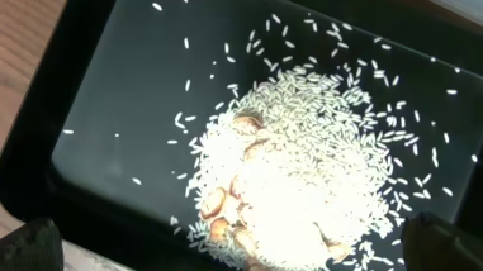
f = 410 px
Q1. how far is the hand from the black tray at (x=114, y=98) at the finger tips
A1. 184 mm

